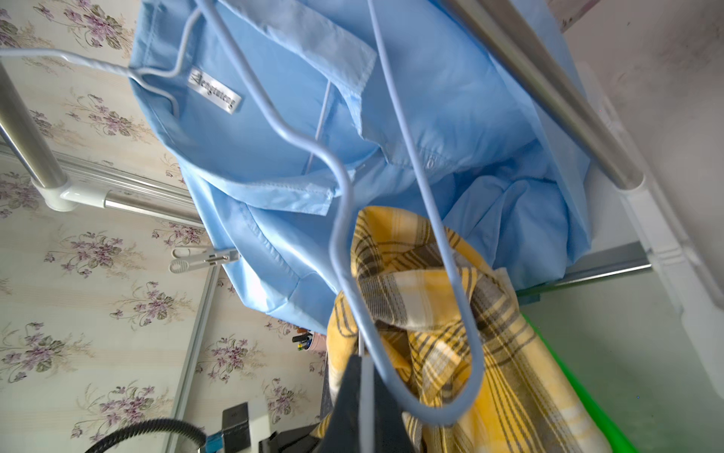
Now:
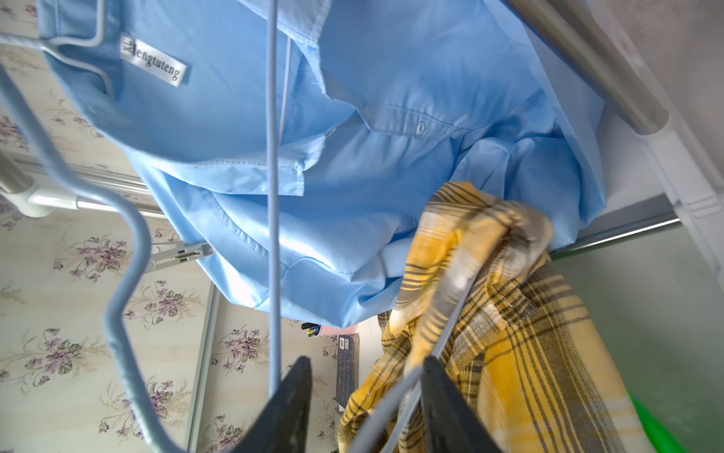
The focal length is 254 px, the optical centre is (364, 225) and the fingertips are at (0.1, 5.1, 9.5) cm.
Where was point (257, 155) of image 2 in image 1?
[297, 181]
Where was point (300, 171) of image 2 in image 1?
[330, 197]
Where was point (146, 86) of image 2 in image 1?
[204, 110]
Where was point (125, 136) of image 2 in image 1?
[189, 154]
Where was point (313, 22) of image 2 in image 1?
[359, 78]
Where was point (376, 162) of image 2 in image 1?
[389, 190]
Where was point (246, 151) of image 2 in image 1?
[285, 175]
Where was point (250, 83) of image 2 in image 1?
[291, 115]
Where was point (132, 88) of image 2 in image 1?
[192, 111]
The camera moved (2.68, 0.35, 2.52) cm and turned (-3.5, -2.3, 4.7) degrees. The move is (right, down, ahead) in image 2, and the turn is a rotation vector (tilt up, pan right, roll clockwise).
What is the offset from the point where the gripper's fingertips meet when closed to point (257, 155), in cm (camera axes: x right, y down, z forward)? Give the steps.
Match in image 1: (297, 181)
Lens distortion: small
With the camera's turn undone = (297, 181) rotated by (3.5, 2.3, -4.7) degrees = (303, 171)
Shift in x = 303 - 257 = 46 px
Pixels from centre = 303 - 364 = -61 px
Depth = (focal length * move right - pixels from centre * move ahead) / shift = (254 * 2.68 - (-61) * 2.52) / 46 = (680.72 - (-153.72)) / 46 = 834.44 / 46 = 18.1 cm
Right of the camera ~ -7.7 cm
Down from the camera ~ -4.6 cm
Offset = (right, down, depth) - fingertips = (-7.7, -4.6, 18.1) - (0.1, 5.1, 9.5) = (-7.8, -9.7, 8.6) cm
Would the fingertips close on that exact spot? no
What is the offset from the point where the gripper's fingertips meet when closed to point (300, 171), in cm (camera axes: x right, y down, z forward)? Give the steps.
Match in image 1: (330, 197)
Lens distortion: small
With the camera's turn undone = (330, 197) rotated by (3.5, 2.3, -4.7) degrees = (337, 184)
Shift in x = 337 - 300 = 37 px
Pixels from centre = 337 - 364 = -27 px
Depth = (focal length * move right - pixels from centre * move ahead) / shift = (254 * 2.68 - (-27) * 2.52) / 37 = (680.72 - (-68.04)) / 37 = 748.76 / 37 = 20.2 cm
Right of the camera ~ -5.1 cm
Down from the camera ~ -4.0 cm
Offset = (right, down, depth) - fingertips = (-5.1, -4.0, 20.2) - (0.1, 5.1, 9.5) = (-5.2, -9.1, 10.7) cm
Would the fingertips close on that exact spot? no
